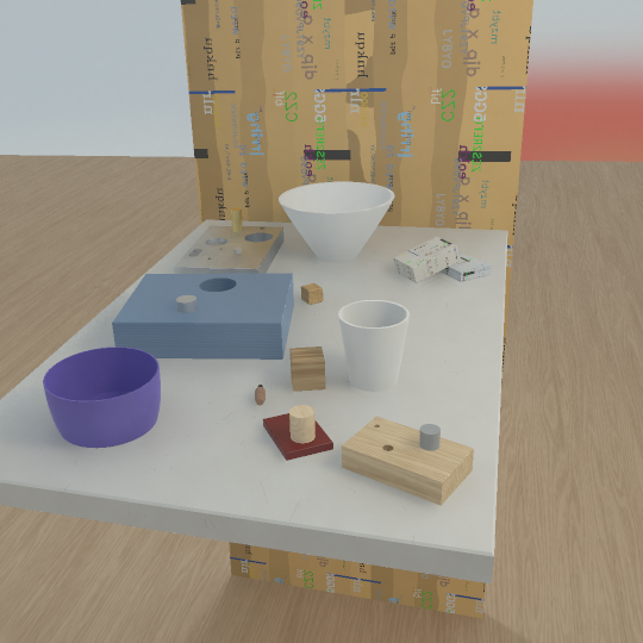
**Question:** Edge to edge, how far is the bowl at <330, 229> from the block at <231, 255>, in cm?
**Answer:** 4

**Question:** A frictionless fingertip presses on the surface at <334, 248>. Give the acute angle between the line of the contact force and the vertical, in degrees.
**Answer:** 58

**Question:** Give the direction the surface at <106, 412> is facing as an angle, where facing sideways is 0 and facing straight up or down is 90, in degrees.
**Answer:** 2

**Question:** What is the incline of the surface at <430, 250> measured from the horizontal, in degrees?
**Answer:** 14

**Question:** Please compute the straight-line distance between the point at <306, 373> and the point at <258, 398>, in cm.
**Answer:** 6

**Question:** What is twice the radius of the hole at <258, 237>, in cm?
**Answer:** 4

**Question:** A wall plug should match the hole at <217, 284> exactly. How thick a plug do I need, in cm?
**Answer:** 5

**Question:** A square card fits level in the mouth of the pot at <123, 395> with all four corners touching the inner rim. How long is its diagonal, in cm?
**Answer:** 11

